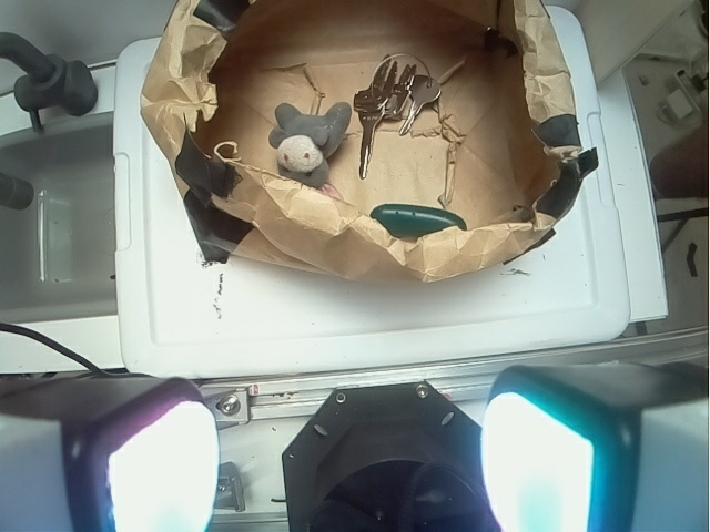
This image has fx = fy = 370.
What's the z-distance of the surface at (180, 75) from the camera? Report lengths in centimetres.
21.7 cm

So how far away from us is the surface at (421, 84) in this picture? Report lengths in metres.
0.318 m

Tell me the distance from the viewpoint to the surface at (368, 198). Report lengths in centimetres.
31.0 cm

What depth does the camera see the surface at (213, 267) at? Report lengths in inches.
13.1 in

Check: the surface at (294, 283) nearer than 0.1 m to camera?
no

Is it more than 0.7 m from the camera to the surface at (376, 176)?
no

